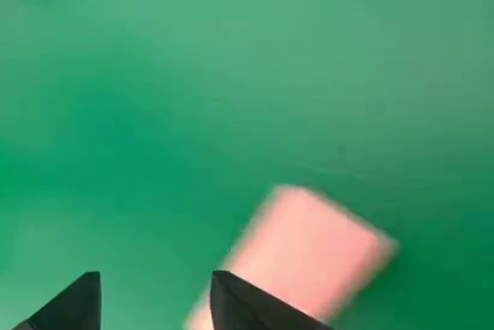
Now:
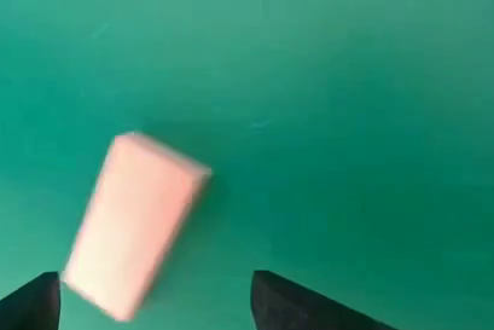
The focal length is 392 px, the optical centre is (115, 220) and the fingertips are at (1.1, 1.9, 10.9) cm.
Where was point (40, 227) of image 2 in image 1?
[167, 267]
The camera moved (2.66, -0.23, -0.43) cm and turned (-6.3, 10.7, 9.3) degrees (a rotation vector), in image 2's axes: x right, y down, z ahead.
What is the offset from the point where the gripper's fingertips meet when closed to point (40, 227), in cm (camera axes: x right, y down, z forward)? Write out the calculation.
Match in image 1: (167, 267)
Lens distortion: small
With the camera's turn undone = (167, 267) rotated by (6.3, -10.7, -9.3) degrees = (97, 221)
Shift in x = 97 - 40 = 57 px
Pixels from centre = 97 - 115 = -18 px
Depth = (focal length × move right - pixels from centre × move ahead) / shift = (392 × 2.66 - (-18) × (-0.43)) / 57 = (1042.72 - 7.74) / 57 = 1034.98 / 57 = 18.2 cm
Right of the camera = (x - centre x) × depth / focal length = (40 - 115) × 18.2 / 392 = -3.5 cm
Down from the camera = (y - centre y) × depth / focal length = (227 - 220) × 18.2 / 392 = 0.3 cm
Offset = (right, down, depth) - fingertips = (-3.5, 0.3, 18.2) - (1.1, 1.9, 10.9) = (-4.6, -1.6, 7.3) cm
Would closing now pinch that exact spot? no
